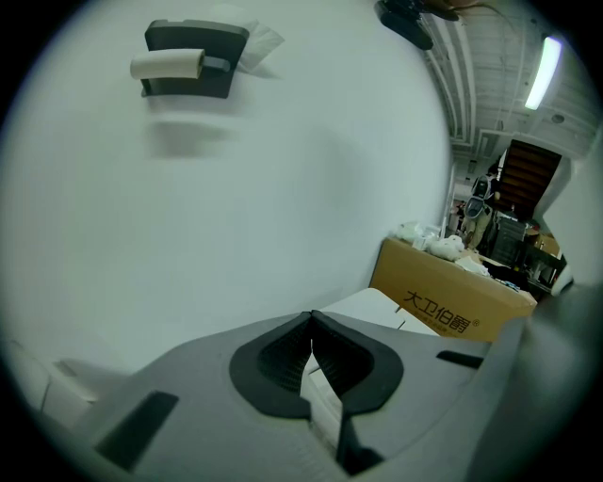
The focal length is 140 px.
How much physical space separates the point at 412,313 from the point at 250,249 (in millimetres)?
797

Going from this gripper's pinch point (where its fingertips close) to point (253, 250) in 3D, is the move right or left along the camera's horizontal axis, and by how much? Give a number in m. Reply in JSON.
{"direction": "left", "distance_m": 0.128}

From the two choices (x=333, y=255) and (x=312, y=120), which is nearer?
(x=312, y=120)

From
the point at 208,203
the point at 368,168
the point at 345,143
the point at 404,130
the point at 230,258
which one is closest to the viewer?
the point at 208,203

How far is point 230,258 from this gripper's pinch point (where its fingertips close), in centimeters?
25.7

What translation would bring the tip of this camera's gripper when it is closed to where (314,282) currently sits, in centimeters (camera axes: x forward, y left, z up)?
(38.1, -2.5, -9.4)

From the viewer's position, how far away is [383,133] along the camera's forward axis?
0.455 meters

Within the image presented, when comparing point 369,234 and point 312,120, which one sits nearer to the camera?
point 312,120

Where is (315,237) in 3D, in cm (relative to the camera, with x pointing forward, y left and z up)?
(42.4, -3.1, 1.0)

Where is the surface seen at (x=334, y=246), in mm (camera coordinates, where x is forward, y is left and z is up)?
(489, -105, -17)

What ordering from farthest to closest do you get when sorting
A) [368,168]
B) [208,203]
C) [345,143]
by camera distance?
[368,168], [345,143], [208,203]

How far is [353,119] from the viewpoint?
1.163ft

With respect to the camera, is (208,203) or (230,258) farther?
(230,258)

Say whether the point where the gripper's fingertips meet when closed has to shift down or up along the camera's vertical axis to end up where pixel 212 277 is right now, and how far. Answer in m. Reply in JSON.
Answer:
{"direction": "down", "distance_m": 0.028}

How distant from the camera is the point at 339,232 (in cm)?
47.9

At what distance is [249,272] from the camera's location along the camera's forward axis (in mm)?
335

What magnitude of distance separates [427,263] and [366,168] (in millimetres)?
490

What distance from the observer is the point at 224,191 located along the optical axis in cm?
24.8

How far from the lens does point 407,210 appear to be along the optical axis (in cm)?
82.1

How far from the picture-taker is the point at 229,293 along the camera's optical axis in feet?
1.051

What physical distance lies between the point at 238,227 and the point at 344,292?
0.552 metres

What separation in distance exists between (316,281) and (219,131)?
1.633 feet

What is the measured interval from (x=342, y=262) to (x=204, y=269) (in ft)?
1.507

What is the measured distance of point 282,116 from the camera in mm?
251

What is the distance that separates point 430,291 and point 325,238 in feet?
1.837

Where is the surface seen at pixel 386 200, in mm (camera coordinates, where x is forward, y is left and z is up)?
(607, -387, 195)

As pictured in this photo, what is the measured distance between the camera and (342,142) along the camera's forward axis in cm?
36.2
